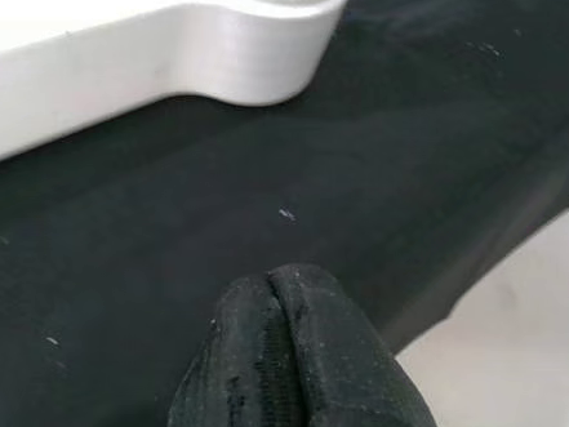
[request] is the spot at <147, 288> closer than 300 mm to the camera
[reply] Yes.
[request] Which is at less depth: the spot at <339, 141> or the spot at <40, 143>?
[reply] spot at <40, 143>
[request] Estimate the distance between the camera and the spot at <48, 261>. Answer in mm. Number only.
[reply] 168
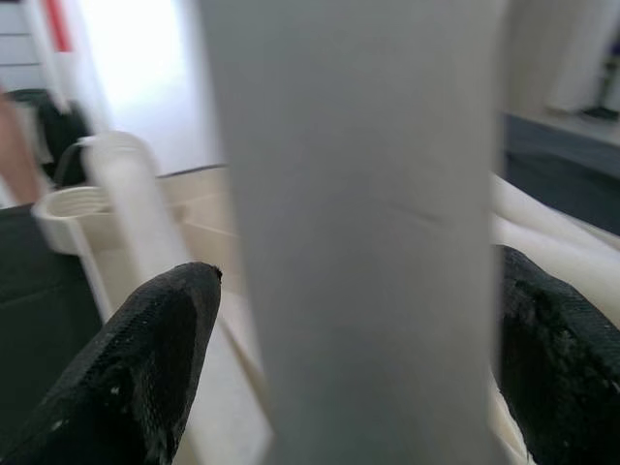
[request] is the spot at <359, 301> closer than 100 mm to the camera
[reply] Yes.
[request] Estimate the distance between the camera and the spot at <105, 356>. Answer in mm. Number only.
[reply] 61
